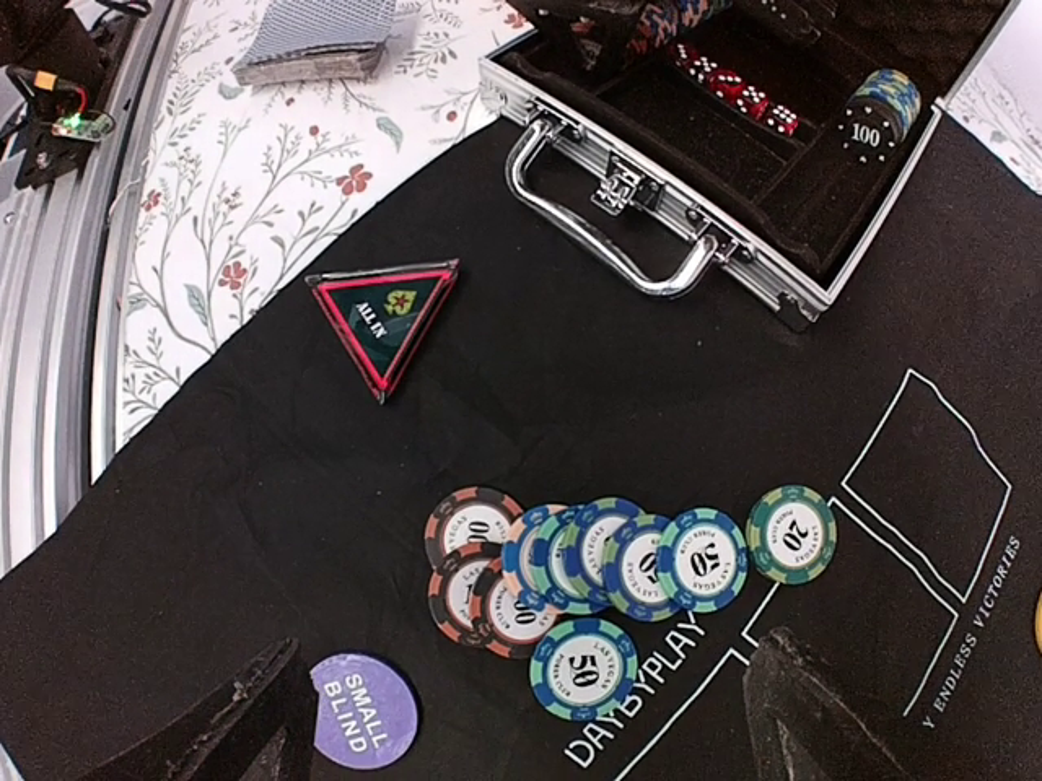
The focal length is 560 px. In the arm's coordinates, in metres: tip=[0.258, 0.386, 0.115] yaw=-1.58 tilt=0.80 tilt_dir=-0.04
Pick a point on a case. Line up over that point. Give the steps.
Case: pixel (787, 212)
Spot straight below the gripper: (524, 630)
Error right in the image ≈ 0.132 m
Error up in the image ≈ 0.178 m
Image right, in the arm's axes = (cos(yaw), sin(yaw)) = (cos(-1.58), sin(-1.58)) = (-0.009, -1.000)
Image up, in the arm's axes = (-sin(yaw), cos(yaw)) = (1.000, -0.009)
Move = error right × image right + error up × image up = 0.132 × (-0.009, -1.000) + 0.178 × (1.000, -0.009) = (0.177, -0.134) m
Goal = tip + move = (0.258, 0.386) + (0.177, -0.134) = (0.435, 0.252) m
Distance to move = √(0.177² + (-0.134)²) = 0.222 m
Lined up before moving (within 0.02 m)? 0.222 ≥ 0.02, so no
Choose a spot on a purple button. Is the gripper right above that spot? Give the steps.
Purple button: pixel (367, 724)
Spot straight below the gripper: (524, 630)
Error right in the image ≈ -0.059 m
Error up in the image ≈ -0.039 m
Image right, in the arm's axes = (cos(yaw), sin(yaw)) = (cos(-1.58), sin(-1.58)) = (-0.009, -1.000)
Image up, in the arm's axes = (-sin(yaw), cos(yaw)) = (1.000, -0.009)
Move = error right × image right + error up × image up = -0.059 × (-0.009, -1.000) + (-0.039) × (1.000, -0.009) = (-0.038, 0.059) m
Goal = tip + move = (0.258, 0.386) + (-0.038, 0.059) = (0.220, 0.445) m
Distance to move = √((-0.038)² + 0.059²) = 0.070 m
Lined up (within 0.02 m)? 0.070 ≥ 0.02, so no
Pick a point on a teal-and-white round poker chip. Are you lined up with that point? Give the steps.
Teal-and-white round poker chip: pixel (704, 557)
Spot straight below the gripper: (524, 630)
Error right in the image ≈ 0.068 m
Error up in the image ≈ 0.024 m
Image right, in the arm's axes = (cos(yaw), sin(yaw)) = (cos(-1.58), sin(-1.58)) = (-0.009, -1.000)
Image up, in the arm's axes = (-sin(yaw), cos(yaw)) = (1.000, -0.009)
Move = error right × image right + error up × image up = 0.068 × (-0.009, -1.000) + 0.024 × (1.000, -0.009) = (0.023, -0.068) m
Goal = tip + move = (0.258, 0.386) + (0.023, -0.068) = (0.281, 0.318) m
Distance to move = √(0.023² + (-0.068)²) = 0.072 m
Lined up (within 0.02 m)? 0.072 ≥ 0.02, so no
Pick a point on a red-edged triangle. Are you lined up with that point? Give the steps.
Red-edged triangle: pixel (381, 309)
Spot straight below the gripper: (524, 630)
Error right in the image ≈ -0.057 m
Error up in the image ≈ 0.128 m
Image right, in the arm's axes = (cos(yaw), sin(yaw)) = (cos(-1.58), sin(-1.58)) = (-0.009, -1.000)
Image up, in the arm's axes = (-sin(yaw), cos(yaw)) = (1.000, -0.009)
Move = error right × image right + error up × image up = -0.057 × (-0.009, -1.000) + 0.128 × (1.000, -0.009) = (0.129, 0.056) m
Goal = tip + move = (0.258, 0.386) + (0.129, 0.056) = (0.387, 0.442) m
Distance to move = √(0.129² + 0.056²) = 0.141 m
Lined up (within 0.02 m)? 0.141 ≥ 0.02, so no
